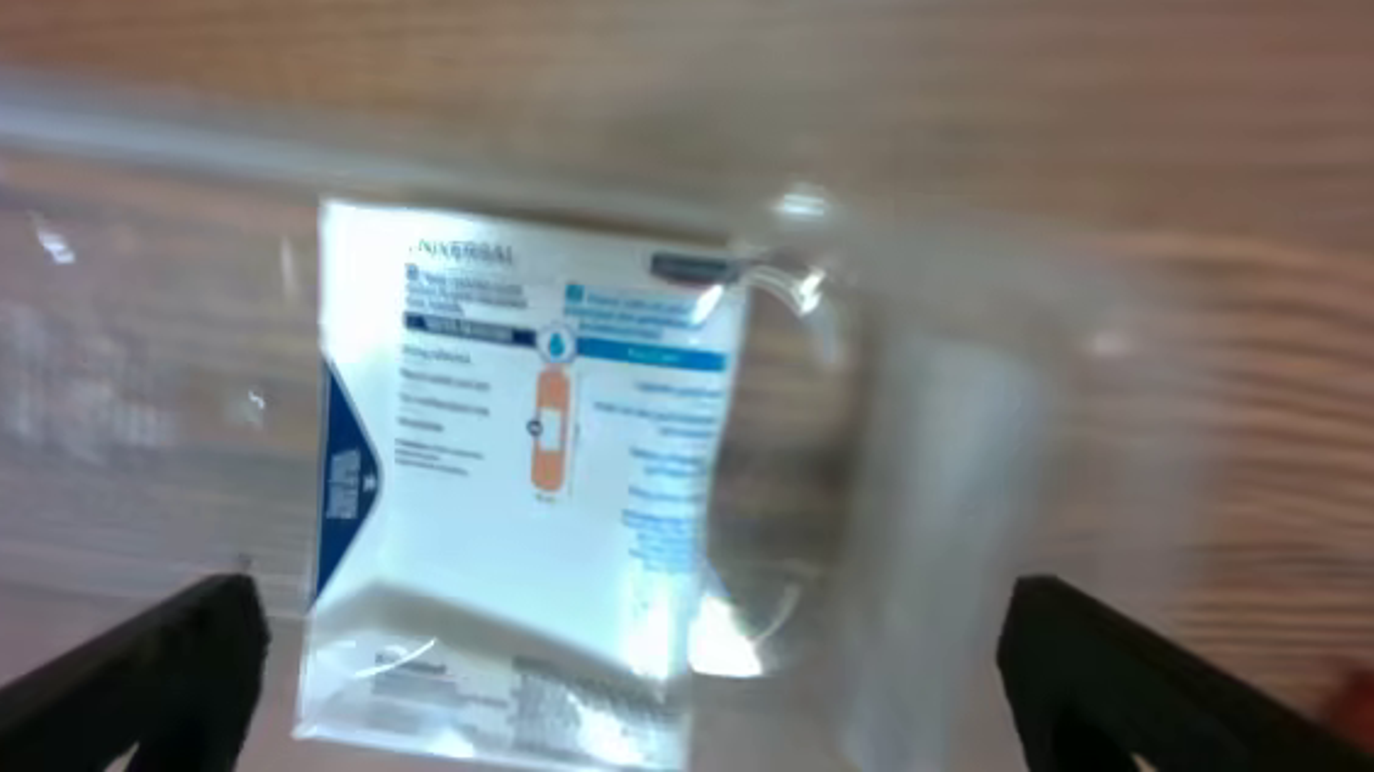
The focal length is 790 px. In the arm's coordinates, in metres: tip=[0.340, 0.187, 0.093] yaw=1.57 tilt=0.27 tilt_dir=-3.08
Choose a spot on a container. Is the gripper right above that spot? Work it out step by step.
Container: pixel (961, 451)
Going straight down, the gripper lands at: (630, 408)
Gap right in the image: about 0.081 m
Gap up in the image: about -0.010 m
Image right, in the arm's axes = (cos(yaw), sin(yaw)) = (cos(1.57), sin(1.57)) = (0.001, 1.000)
Image up, in the arm's axes = (-sin(yaw), cos(yaw)) = (-1.000, 0.001)
Move = gap right * image right + gap up * image up = 0.081 * (0.001, 1.000) + (-0.010) * (-1.000, 0.001) = (0.010, 0.081) m
Goal = tip + move = (0.340, 0.187) + (0.010, 0.081) = (0.350, 0.268) m
Distance to move = sqrt(0.010^2 + 0.081^2) = 0.082 m
Lined up (within 0.02 m)? 0.082 >= 0.02, so no
